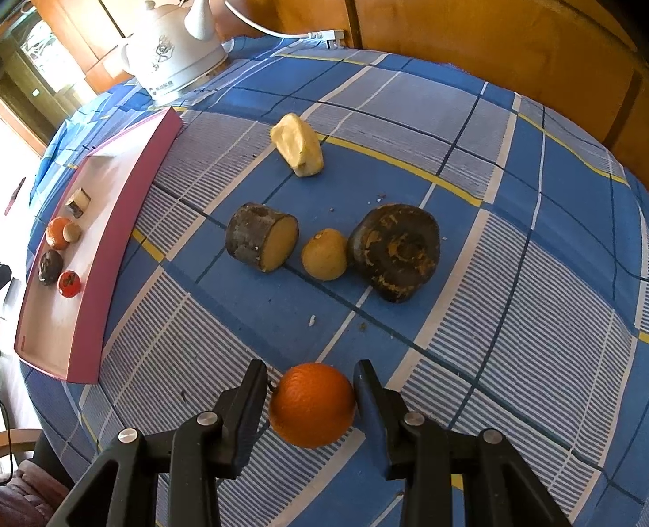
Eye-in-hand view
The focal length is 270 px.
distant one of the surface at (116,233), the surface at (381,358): The surface at (116,233).
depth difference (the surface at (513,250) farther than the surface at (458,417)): 0.035 m.
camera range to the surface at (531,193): 0.159 m.
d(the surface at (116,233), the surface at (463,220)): 0.260 m.
